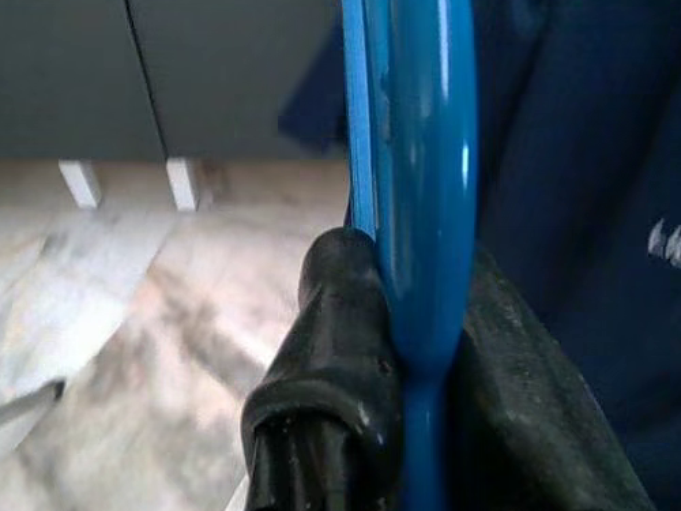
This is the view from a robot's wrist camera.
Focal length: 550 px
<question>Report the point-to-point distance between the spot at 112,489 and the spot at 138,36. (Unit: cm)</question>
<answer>60.6 cm</answer>
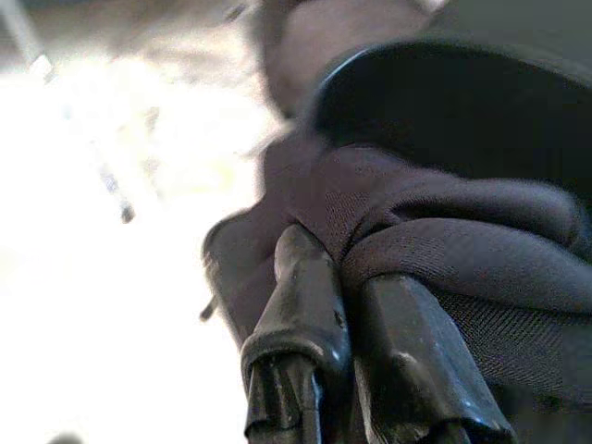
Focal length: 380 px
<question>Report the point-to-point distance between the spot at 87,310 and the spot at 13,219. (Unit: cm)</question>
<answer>33.7 cm</answer>
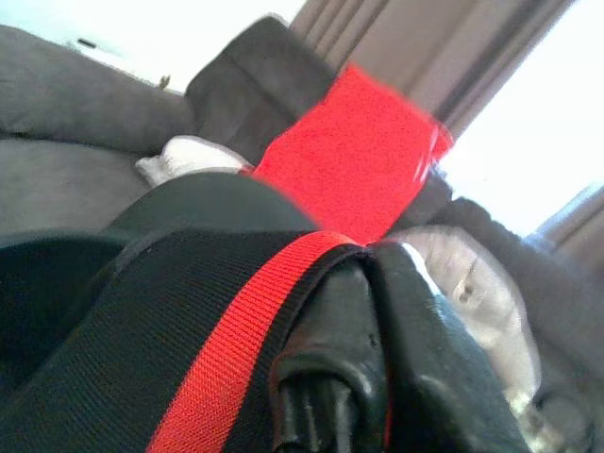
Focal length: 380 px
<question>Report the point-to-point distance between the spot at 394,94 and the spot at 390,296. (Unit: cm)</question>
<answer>101.9 cm</answer>
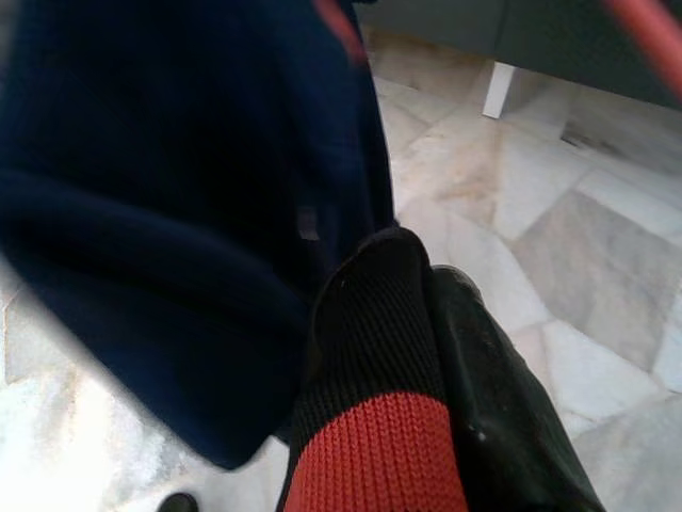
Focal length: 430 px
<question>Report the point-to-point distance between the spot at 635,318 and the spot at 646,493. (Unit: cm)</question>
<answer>27.1 cm</answer>
